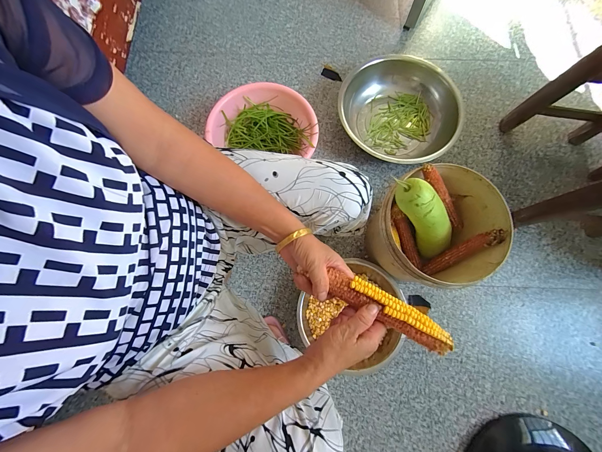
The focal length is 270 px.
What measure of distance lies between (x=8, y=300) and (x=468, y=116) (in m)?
1.163

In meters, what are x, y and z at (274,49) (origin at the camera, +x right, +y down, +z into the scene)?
(-0.099, -0.651, 0.981)

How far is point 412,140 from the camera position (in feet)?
2.954

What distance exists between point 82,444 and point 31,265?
165mm

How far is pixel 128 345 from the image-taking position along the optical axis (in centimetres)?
32.0

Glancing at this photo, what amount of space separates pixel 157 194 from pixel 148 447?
258 mm

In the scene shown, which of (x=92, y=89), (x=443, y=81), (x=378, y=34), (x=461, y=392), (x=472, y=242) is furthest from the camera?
(x=378, y=34)

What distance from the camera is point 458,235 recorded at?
69.8 centimetres

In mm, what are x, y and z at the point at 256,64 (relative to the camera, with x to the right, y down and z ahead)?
(-163, -589, 966)

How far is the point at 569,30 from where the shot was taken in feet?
3.423

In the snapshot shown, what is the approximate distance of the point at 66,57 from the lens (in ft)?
0.612

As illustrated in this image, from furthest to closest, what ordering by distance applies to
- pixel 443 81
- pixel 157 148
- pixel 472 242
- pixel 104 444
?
pixel 443 81, pixel 472 242, pixel 157 148, pixel 104 444

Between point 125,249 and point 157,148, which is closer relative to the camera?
point 125,249

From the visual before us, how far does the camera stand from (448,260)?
2.203 feet

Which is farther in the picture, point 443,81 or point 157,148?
point 443,81

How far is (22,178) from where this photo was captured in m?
0.165

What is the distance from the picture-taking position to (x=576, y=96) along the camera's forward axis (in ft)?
3.167

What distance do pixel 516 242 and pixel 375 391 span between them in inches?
24.23

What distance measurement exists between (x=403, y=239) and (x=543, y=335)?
504 mm

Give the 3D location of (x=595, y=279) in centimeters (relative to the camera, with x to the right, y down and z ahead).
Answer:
(87.2, 15.8, 78.5)

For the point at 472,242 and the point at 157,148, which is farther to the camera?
the point at 472,242

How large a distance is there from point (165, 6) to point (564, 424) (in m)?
1.853

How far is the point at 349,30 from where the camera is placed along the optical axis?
1005 mm
